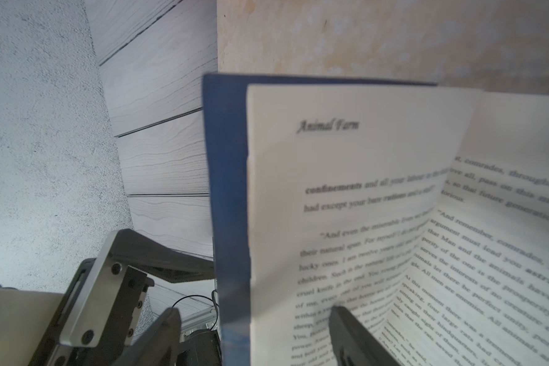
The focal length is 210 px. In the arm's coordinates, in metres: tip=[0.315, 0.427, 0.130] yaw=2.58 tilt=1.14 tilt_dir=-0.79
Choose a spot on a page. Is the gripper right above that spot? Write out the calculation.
Page: at (473, 309)
Spot straight below the gripper: (414, 252)
Error right in the image ≈ 0.033 m
Error up in the image ≈ -0.016 m
Image right, in the arm's axes = (cos(yaw), sin(yaw)) = (cos(2.58), sin(2.58)) = (-0.846, 0.533)
Image up, in the arm's axes = (-sin(yaw), cos(yaw)) = (-0.533, -0.846)
Move = error right × image right + error up × image up = 0.033 × (-0.846, 0.533) + (-0.016) × (-0.533, -0.846) = (-0.019, 0.031) m
New position = tip + move = (0.315, 0.427) + (-0.019, 0.031) = (0.296, 0.458) m
Length of the move = √((-0.019)² + 0.031²) = 0.036 m
Lined up (within 0.02 m)? 0.036 ≥ 0.02, so no
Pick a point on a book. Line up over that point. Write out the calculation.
Book: at (457, 225)
Spot straight below the gripper: (414, 252)
Error right in the image ≈ 0.017 m
Error up in the image ≈ 0.025 m
Image right, in the arm's axes = (cos(yaw), sin(yaw)) = (cos(2.58), sin(2.58)) = (-0.846, 0.533)
Image up, in the arm's axes = (-sin(yaw), cos(yaw)) = (-0.533, -0.846)
Move = error right × image right + error up × image up = 0.017 × (-0.846, 0.533) + 0.025 × (-0.533, -0.846) = (-0.028, -0.012) m
New position = tip + move = (0.315, 0.427) + (-0.028, -0.012) = (0.287, 0.415) m
Length of the move = √((-0.028)² + (-0.012)²) = 0.030 m
Lined up before moving (within 0.02 m)? 0.030 ≥ 0.02, so no
